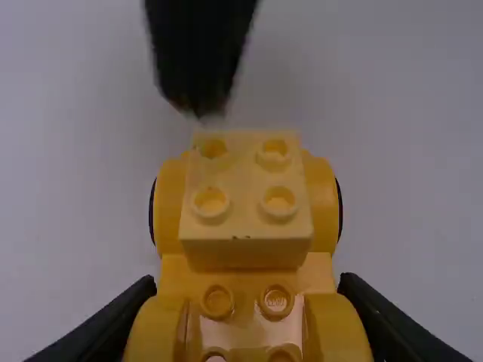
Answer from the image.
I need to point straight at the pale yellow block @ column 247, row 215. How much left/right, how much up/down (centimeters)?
Left: 0.1 cm and up: 3.3 cm

